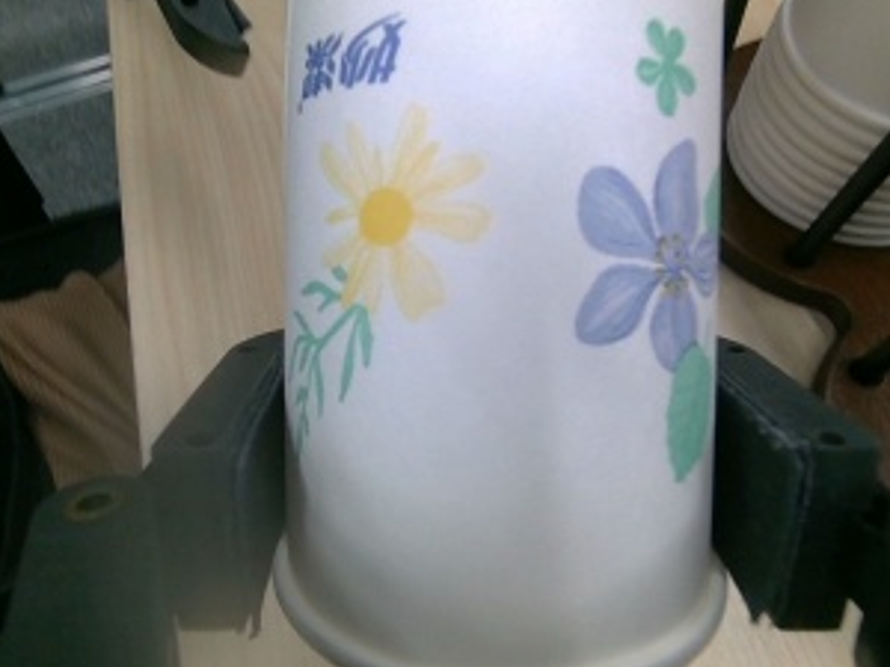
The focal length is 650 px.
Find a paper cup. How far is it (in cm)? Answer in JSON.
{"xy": [496, 564], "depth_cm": 5.5}
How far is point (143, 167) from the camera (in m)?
0.24
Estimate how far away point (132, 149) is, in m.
0.24
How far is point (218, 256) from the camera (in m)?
0.22
